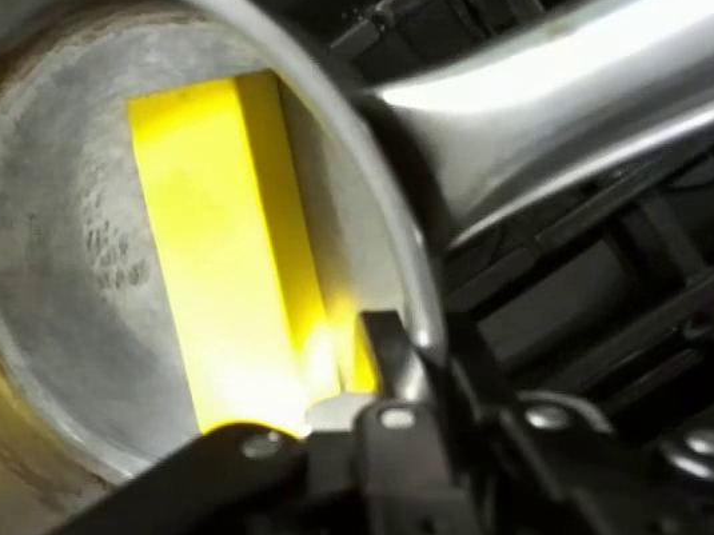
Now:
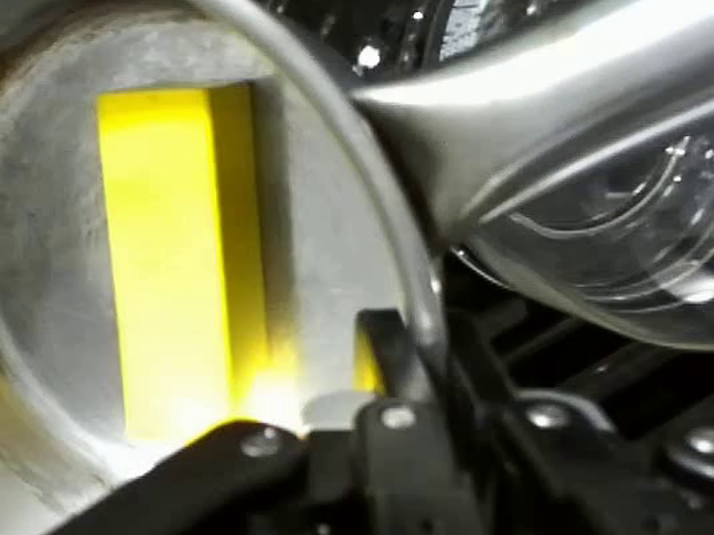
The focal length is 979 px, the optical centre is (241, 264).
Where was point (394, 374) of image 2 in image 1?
on the gripper
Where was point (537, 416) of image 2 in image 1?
on the gripper
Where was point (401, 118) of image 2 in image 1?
moved
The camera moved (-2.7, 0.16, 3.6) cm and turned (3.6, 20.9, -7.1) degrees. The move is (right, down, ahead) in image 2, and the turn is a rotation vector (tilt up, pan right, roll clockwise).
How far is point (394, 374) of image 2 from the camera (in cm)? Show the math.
Match in image 1: it moves with the camera, so can't triangulate
Depth ≈ 14.3 cm
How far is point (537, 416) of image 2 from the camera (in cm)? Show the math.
Match in image 1: it moves with the camera, so can't triangulate
Depth ≈ 12.8 cm
